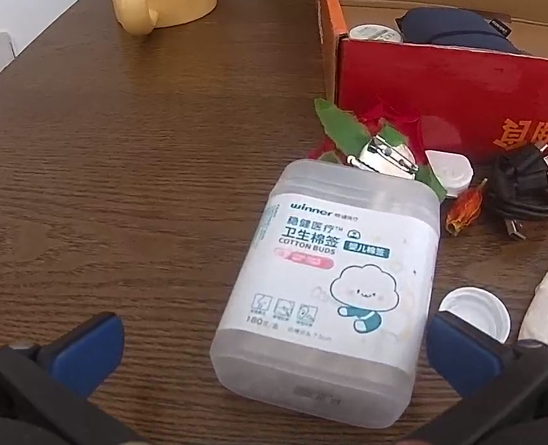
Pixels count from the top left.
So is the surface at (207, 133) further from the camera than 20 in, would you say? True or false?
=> false
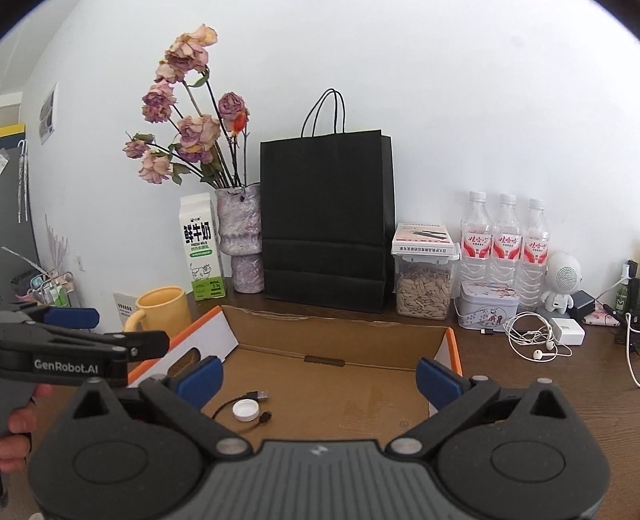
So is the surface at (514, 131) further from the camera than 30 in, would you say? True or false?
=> false
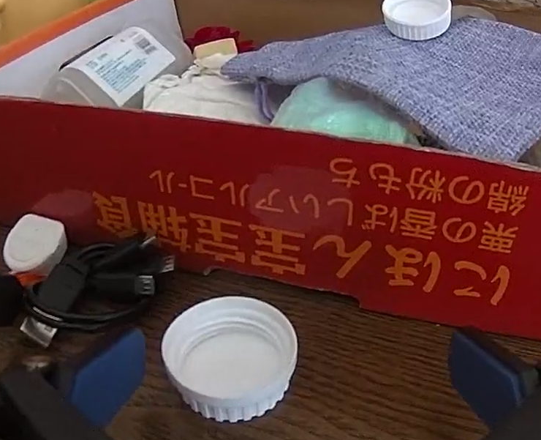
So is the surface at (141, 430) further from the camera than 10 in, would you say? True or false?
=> false
